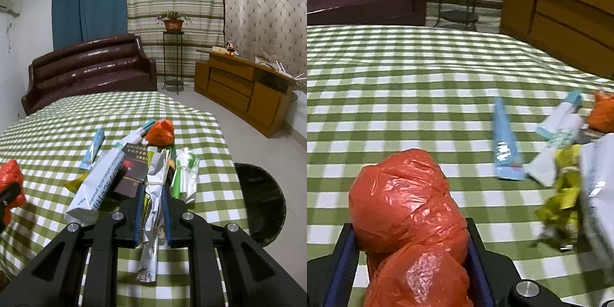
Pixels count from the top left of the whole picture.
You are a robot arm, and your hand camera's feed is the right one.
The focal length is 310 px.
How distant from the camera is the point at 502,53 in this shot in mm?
441

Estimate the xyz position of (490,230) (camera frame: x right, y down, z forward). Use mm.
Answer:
(19, 47, 187)

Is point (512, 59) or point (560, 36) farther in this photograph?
point (560, 36)

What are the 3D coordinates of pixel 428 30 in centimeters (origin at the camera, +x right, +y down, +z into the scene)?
(-4.8, -20.8, 49.5)

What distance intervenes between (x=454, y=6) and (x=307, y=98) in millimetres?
2117

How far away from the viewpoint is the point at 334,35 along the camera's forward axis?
45.3 cm

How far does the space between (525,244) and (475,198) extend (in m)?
0.05

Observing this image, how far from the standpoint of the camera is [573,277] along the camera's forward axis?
16.7 cm

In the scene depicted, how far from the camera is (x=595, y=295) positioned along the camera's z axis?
0.519 ft

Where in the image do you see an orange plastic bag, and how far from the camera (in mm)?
(417, 279), 82 mm

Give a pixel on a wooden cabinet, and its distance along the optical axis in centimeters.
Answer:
(595,28), 151.9 centimeters

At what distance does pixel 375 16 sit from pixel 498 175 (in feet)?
5.65

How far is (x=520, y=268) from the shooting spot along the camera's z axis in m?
0.17

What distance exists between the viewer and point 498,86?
31.5 cm

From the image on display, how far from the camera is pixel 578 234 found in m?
0.18

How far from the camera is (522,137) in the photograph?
259 millimetres

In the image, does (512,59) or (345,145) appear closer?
(345,145)

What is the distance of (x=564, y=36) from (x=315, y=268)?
1920mm
